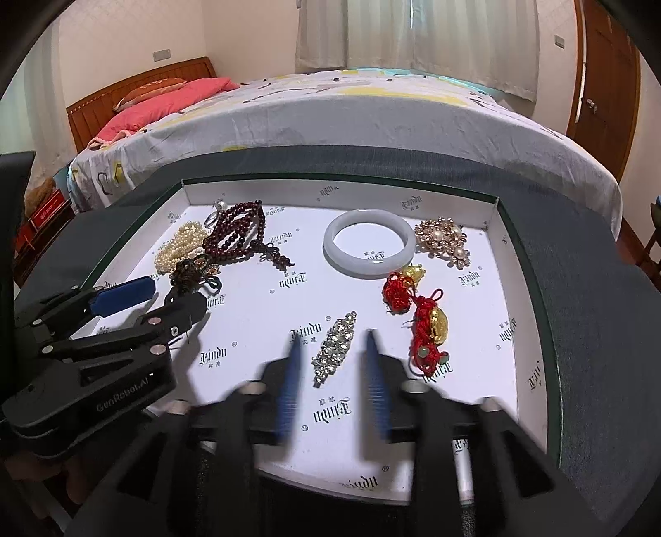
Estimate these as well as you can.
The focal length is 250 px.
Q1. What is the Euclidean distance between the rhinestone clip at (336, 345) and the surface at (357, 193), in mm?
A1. 134

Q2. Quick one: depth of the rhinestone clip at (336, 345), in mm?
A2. 139

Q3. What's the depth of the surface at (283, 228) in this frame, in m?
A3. 0.21

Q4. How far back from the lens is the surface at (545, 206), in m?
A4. 0.25

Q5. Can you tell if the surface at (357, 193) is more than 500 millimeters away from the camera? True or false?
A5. False.

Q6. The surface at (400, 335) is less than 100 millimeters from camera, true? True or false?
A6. False.

